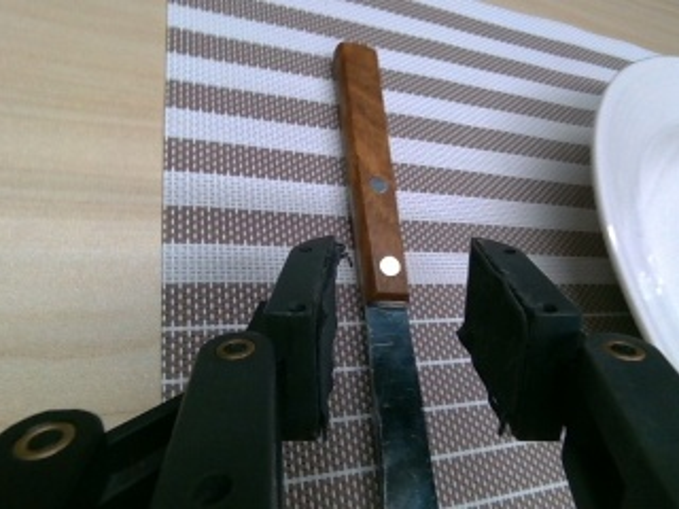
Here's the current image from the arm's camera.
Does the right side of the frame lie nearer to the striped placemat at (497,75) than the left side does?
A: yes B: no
A
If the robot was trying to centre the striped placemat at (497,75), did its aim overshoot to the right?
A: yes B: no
B
